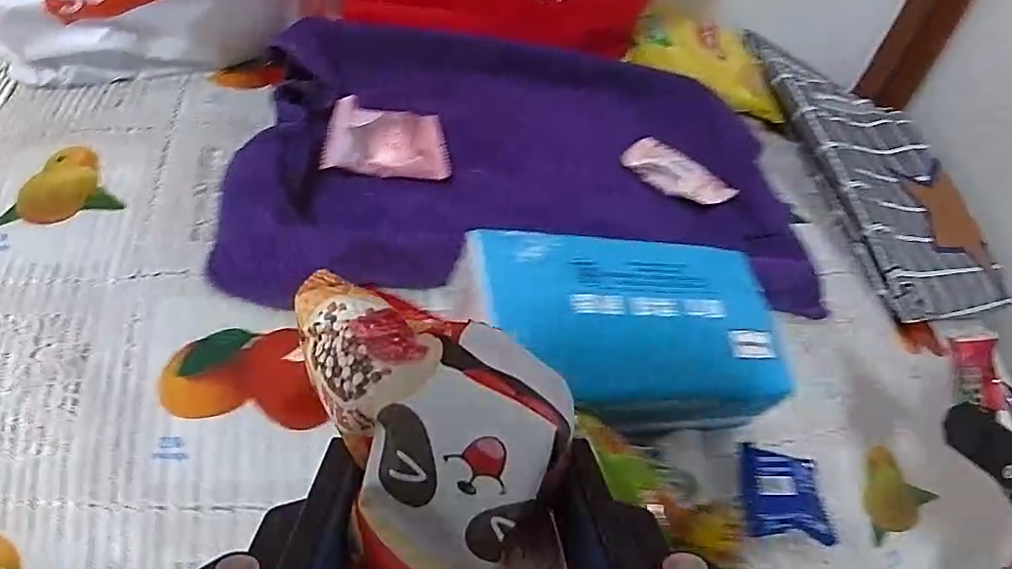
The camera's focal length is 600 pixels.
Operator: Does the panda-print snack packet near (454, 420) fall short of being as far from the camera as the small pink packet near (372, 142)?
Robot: yes
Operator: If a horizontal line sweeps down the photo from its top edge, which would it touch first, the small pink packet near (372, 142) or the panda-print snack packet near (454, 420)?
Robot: the small pink packet
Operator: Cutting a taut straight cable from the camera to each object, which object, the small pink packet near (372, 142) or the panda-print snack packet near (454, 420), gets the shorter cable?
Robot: the panda-print snack packet
